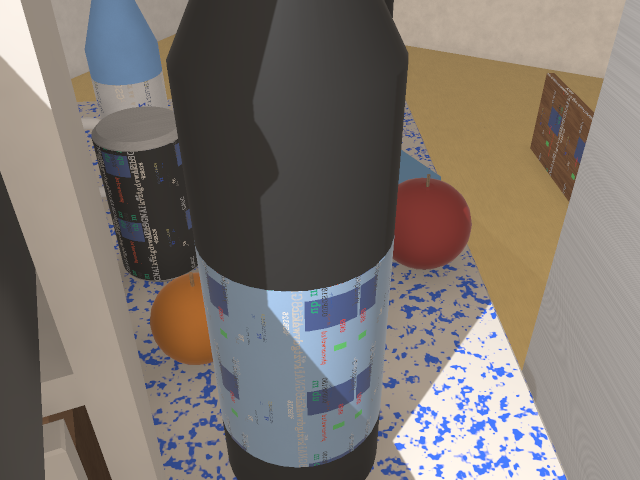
1. How far off is the can at [146, 192] from whoever took this picture (cm)? Number only.
42.6
2. How far off is the spot at [269, 195] from whoever took this picture (cm)? Number only.
20.9
3. How far off is the spot at [182, 232] from whoever took this picture (cm)? Number only.
45.8
4. How far off is the spot at [274, 397] from whoever took this picture (cm)? Number only.
27.2
5. How far off is the spot at [116, 134] from whoever took this picture (cm)? Number only.
41.6
6. How far off is the spot at [125, 22] from whoever took this picture (cm)? Number only.
48.7
7. Which is closer: the spot at [190, 41], the spot at [399, 227]?
spot at [190, 41]
